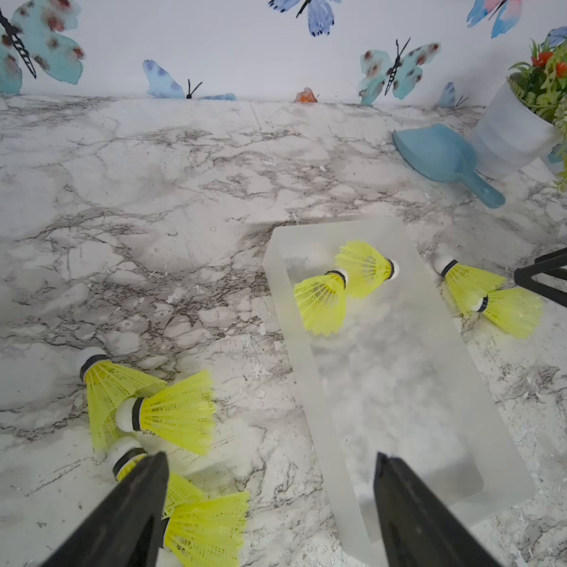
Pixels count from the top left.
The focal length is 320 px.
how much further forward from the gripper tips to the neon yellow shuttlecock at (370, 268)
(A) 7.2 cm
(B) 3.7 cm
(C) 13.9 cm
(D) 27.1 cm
D
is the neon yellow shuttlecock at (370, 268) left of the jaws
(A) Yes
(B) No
B
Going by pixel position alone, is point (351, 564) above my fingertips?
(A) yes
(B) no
B
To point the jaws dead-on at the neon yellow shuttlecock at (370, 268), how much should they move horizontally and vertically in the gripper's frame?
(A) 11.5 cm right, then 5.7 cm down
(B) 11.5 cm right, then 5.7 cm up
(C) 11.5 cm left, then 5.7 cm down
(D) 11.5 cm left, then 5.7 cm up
A
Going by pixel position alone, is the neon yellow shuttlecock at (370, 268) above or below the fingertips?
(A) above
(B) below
A
